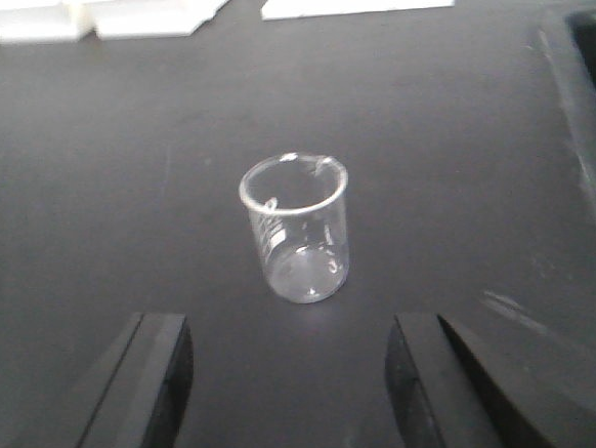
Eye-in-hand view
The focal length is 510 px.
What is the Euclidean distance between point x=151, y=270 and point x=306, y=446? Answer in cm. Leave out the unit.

13.7

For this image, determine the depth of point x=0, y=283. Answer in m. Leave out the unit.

0.288

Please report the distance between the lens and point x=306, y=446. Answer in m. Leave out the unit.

0.192

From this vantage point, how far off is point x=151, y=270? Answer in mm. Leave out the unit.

283

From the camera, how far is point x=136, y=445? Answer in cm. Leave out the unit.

7.7

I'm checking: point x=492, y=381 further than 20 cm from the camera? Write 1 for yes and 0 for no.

0

